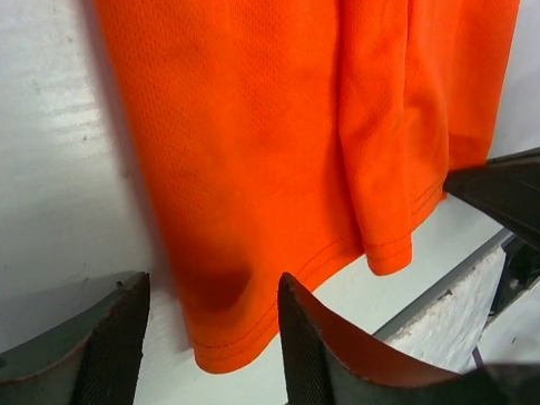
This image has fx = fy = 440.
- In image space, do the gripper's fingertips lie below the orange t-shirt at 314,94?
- Yes.
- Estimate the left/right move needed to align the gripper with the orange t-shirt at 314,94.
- Best guess: 4 cm to the right.
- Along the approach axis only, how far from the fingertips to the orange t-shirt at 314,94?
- About 7 cm along the axis.
